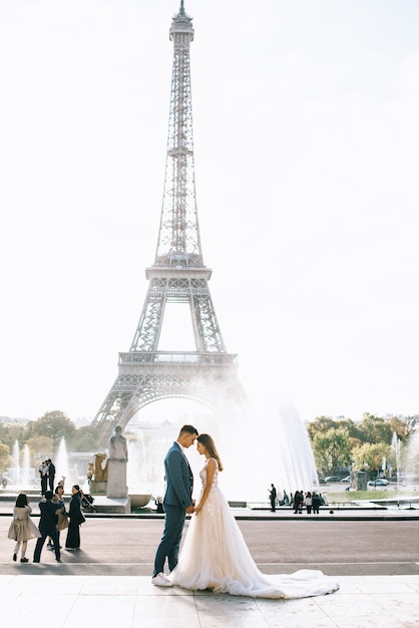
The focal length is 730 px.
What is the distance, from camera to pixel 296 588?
30.7ft

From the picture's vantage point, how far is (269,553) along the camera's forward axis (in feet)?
47.2

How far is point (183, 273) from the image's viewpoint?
2968 inches

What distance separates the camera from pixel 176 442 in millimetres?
10195

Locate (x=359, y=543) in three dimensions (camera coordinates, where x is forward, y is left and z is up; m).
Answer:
(16.17, -3.33, -5.10)

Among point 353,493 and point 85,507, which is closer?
point 85,507

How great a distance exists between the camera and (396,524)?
2264 centimetres

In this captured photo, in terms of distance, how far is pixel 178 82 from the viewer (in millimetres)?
79000

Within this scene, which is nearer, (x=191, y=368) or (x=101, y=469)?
(x=101, y=469)

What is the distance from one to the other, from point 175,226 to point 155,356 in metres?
14.5

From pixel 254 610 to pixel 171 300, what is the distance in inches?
2768

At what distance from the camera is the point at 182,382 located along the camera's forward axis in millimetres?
72125

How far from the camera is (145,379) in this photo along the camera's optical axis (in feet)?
234

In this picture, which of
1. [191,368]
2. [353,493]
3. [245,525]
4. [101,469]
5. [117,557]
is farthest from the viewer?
[191,368]

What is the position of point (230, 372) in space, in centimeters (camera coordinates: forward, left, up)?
(7125, -201, -575)

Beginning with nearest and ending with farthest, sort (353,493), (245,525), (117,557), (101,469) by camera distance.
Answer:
(117,557) → (245,525) → (101,469) → (353,493)

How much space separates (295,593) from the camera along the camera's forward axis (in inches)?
358

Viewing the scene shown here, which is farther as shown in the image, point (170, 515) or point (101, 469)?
point (101, 469)

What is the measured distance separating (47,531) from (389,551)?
6.77 metres

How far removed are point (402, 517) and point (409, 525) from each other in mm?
2796

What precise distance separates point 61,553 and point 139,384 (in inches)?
2235

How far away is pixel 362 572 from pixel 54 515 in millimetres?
5524

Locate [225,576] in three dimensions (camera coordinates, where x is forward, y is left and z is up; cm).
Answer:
(951, -20, -343)
